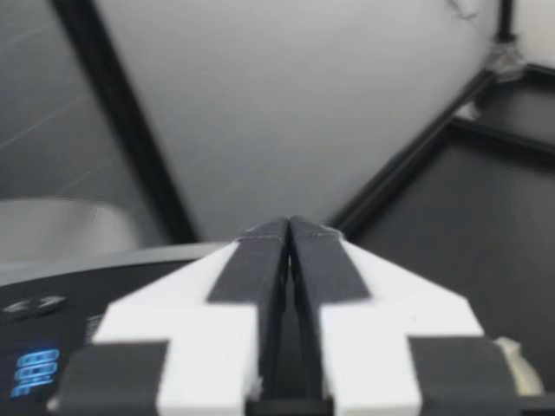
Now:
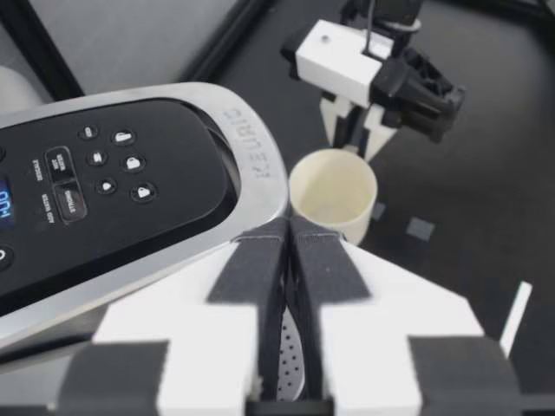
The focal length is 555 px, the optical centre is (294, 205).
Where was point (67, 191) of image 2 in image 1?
hidden
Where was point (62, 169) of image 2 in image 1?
hidden
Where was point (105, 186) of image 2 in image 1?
hidden
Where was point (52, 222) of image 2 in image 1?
hidden
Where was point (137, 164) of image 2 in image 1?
hidden
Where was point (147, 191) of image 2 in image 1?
hidden
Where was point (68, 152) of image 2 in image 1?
hidden
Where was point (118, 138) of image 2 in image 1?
hidden
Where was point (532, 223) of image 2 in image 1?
out of view
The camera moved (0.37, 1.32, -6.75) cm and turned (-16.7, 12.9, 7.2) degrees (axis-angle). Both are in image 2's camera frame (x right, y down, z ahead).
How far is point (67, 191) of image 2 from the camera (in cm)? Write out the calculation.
Same point in image 1: hidden, so can't triangulate
Estimated depth ≈ 22.6 cm
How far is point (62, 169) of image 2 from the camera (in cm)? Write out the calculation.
Same point in image 1: hidden, so can't triangulate
Estimated depth ≈ 23.2 cm
